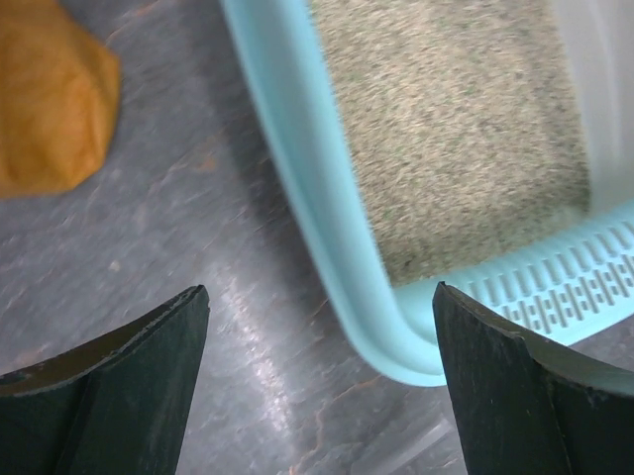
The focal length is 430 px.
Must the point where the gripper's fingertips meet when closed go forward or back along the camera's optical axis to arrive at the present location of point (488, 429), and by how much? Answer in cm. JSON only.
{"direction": "back", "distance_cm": 5.1}

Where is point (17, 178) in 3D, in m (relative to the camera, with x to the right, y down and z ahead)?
(-0.226, -0.045, 0.325)

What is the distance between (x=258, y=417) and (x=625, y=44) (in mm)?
477

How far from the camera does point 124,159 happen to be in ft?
1.30

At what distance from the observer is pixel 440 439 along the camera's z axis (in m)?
0.44

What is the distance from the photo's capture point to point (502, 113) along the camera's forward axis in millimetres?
421

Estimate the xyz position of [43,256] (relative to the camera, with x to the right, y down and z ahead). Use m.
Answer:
(-0.250, 0.018, 0.393)

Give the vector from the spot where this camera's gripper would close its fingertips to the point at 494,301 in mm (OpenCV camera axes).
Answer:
(137, 31, 181)

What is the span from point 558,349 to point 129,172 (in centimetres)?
39.1

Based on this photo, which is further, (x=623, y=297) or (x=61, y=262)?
(x=61, y=262)

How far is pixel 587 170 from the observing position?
0.43 meters

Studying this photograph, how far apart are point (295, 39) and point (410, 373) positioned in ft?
0.82

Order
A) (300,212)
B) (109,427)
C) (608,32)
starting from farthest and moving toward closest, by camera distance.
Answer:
(608,32)
(300,212)
(109,427)

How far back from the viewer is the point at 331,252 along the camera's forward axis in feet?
1.04

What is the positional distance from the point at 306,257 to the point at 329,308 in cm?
5.5

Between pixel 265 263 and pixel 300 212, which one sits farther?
pixel 265 263

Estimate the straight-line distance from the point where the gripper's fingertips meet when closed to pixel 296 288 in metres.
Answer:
0.27

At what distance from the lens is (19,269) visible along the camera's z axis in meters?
0.39

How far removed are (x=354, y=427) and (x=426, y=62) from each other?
1.211 ft

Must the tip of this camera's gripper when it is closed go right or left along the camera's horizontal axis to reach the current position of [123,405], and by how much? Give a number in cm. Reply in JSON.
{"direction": "left", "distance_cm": 4.0}

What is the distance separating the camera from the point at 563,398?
0.07 m

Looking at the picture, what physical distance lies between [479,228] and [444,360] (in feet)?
1.06

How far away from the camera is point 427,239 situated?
0.42 m

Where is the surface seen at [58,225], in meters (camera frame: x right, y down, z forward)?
(-0.235, -0.011, 0.393)

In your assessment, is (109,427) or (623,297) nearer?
(109,427)

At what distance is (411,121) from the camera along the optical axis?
1.356ft

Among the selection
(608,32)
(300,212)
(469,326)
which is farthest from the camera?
(608,32)
